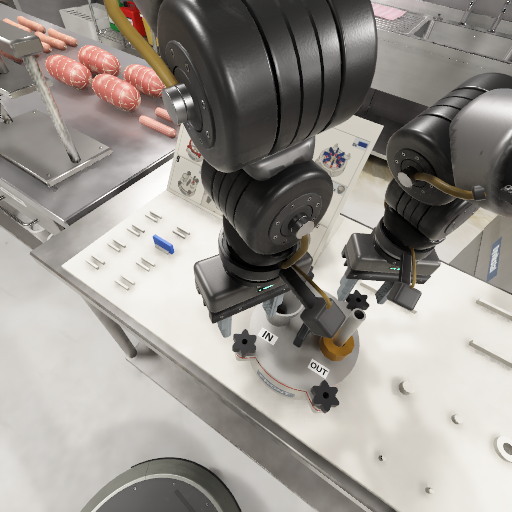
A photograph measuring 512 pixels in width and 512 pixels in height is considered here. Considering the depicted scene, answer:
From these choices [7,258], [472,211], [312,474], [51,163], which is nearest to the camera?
[472,211]

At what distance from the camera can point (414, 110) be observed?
240.5 centimetres

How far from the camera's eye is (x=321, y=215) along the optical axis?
0.213 m

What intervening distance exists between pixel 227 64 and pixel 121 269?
57.1 cm

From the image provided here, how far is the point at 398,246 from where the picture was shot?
0.351 meters

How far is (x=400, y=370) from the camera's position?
52.2 centimetres

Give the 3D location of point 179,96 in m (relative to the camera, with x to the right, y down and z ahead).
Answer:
(-0.033, -0.069, 0.128)

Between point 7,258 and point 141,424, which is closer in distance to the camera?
point 141,424

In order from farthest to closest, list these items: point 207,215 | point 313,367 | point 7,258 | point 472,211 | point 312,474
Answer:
point 7,258
point 312,474
point 207,215
point 313,367
point 472,211

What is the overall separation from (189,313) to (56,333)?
1172 mm

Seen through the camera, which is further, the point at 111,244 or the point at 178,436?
the point at 178,436

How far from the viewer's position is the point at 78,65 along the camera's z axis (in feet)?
3.291

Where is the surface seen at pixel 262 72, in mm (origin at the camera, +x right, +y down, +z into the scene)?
(2, -70, 111)

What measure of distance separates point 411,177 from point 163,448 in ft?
4.257

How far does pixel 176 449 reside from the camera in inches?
44.69

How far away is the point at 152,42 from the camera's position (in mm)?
2661

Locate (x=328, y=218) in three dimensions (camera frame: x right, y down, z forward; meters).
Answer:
(0.147, -0.076, 0.596)

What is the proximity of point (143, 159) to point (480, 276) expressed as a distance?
1.165 m

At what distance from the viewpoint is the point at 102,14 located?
3.321 meters

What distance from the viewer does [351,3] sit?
12.1cm

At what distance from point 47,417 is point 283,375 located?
1.225 meters

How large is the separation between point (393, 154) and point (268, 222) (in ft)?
0.505

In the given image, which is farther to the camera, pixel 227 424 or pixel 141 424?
pixel 141 424
